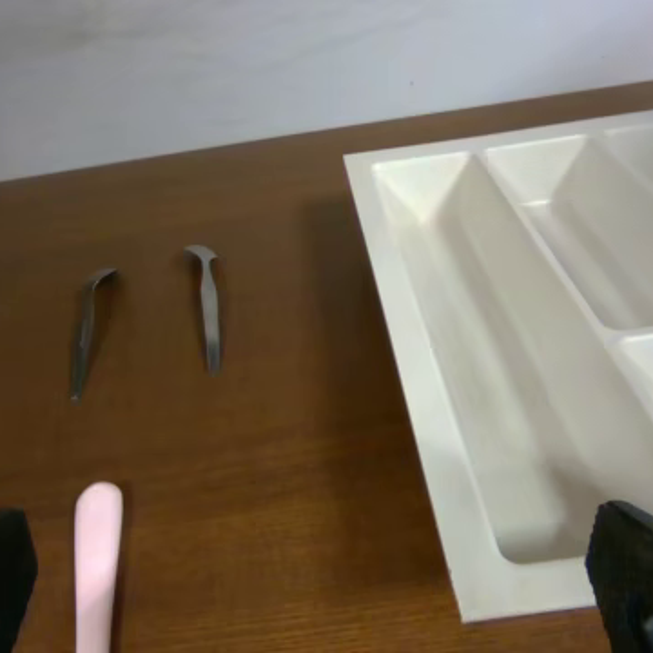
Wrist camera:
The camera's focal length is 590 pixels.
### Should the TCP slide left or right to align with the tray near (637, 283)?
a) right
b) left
a

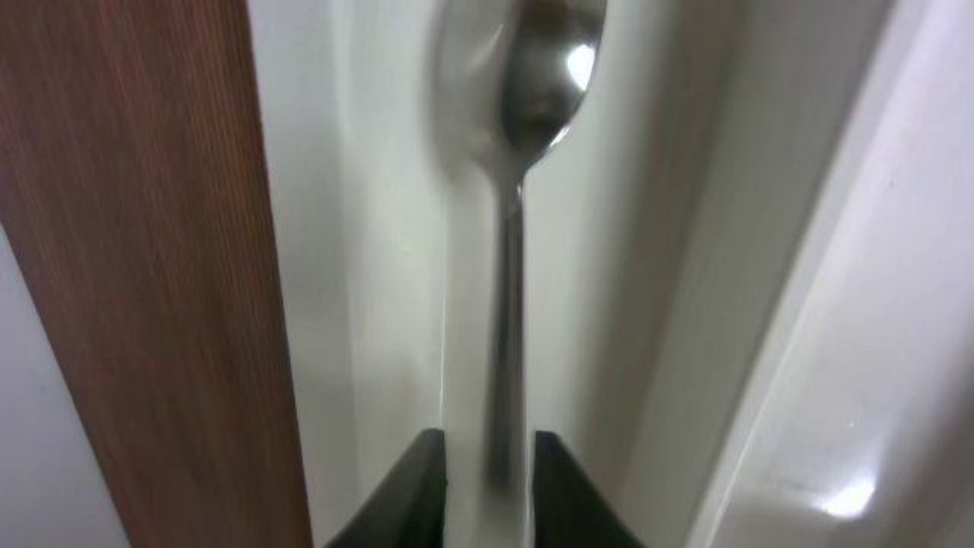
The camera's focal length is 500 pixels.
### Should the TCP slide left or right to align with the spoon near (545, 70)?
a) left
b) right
b

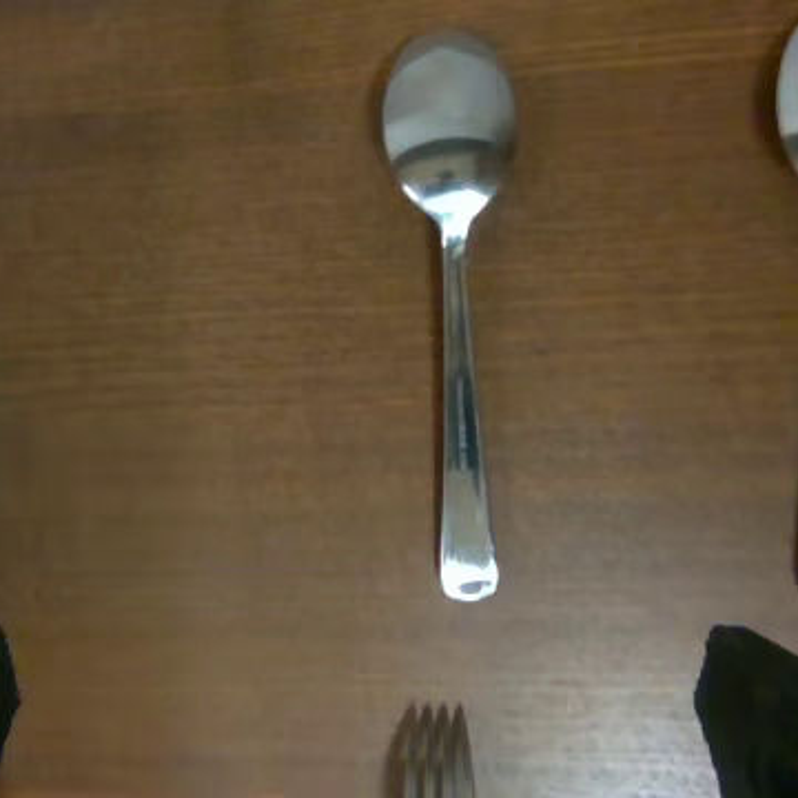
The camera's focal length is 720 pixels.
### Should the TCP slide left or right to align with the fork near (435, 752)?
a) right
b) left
a

